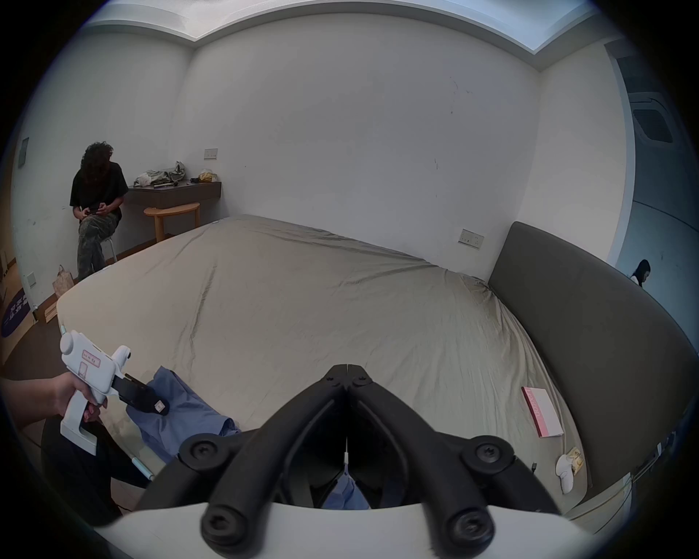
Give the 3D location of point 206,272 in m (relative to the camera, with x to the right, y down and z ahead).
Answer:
(-0.565, -0.028, 0.688)

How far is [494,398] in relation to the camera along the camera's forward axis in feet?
1.453

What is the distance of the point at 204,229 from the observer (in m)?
1.058

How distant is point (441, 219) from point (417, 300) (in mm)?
694

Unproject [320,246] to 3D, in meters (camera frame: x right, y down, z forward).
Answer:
(-0.165, -0.193, 1.169)

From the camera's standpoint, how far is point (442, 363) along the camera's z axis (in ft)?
1.820

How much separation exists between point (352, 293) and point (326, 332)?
251 millimetres

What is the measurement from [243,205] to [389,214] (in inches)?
45.72

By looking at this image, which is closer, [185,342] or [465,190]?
[185,342]

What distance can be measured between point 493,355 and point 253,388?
0.789 metres

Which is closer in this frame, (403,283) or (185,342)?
(185,342)

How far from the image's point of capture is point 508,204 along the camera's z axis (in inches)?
42.47

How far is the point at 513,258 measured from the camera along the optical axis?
103.3cm

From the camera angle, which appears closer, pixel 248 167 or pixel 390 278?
pixel 390 278

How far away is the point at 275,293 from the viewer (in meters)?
0.688

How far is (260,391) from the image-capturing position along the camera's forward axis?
1.224ft

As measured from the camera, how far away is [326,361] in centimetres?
49.2

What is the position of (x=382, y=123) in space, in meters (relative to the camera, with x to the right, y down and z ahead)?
(0.207, -0.988, 1.054)

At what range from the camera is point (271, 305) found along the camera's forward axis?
626mm

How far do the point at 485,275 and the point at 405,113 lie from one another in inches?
49.34

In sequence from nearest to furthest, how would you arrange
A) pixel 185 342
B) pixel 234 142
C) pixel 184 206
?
pixel 185 342 < pixel 184 206 < pixel 234 142

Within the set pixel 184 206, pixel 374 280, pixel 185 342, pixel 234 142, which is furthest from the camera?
pixel 234 142

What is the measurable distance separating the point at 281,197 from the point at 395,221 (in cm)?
83.5
